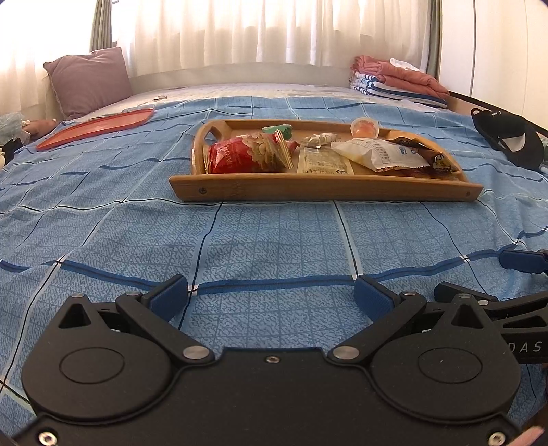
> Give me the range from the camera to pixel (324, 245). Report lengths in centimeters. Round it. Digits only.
19
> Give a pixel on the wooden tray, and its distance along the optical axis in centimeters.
(322, 190), 24 centimetres
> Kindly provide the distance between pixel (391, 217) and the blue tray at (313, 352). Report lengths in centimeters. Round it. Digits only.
can't see any blue tray
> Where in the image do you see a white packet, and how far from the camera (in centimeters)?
(380, 153), 27 centimetres
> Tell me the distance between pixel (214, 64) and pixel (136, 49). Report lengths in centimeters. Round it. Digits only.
58
